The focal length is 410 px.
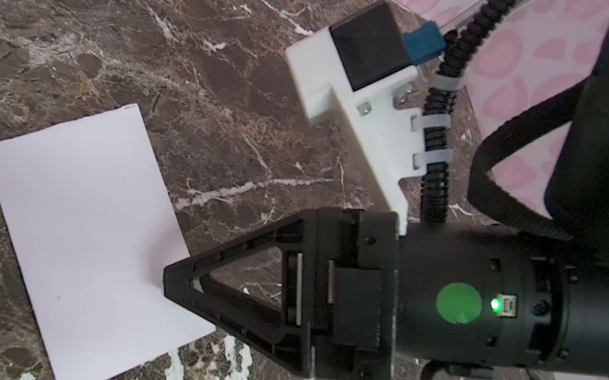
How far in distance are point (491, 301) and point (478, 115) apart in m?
0.72

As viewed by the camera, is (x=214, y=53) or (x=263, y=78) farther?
(x=263, y=78)

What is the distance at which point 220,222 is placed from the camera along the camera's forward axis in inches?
11.38

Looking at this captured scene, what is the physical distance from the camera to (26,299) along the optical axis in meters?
0.17

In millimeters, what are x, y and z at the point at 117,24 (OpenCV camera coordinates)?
(-129, -107, 277)

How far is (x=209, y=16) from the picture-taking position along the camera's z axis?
13.98 inches

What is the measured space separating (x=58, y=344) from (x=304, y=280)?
0.12 metres

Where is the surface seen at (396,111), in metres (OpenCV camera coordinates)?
(0.033, -0.028, 0.187)

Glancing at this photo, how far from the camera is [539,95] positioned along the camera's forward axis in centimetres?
79.4

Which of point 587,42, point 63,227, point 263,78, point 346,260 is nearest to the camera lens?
point 346,260

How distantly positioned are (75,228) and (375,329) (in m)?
0.15

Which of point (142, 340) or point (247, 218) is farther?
point (247, 218)

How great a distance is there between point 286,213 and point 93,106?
16.9 cm

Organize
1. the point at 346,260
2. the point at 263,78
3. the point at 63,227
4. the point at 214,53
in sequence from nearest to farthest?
the point at 346,260
the point at 63,227
the point at 214,53
the point at 263,78

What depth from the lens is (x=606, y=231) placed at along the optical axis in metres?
0.16

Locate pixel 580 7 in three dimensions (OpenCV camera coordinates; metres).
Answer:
(0.378, -0.238, 0.776)

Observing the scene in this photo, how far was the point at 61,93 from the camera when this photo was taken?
227mm

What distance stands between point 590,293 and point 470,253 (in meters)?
0.04

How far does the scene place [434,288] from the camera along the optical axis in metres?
0.17

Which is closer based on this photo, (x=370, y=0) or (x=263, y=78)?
(x=263, y=78)

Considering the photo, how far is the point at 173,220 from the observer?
0.720ft

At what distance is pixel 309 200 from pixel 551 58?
0.57m

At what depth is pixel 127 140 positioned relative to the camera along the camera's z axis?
0.716 ft
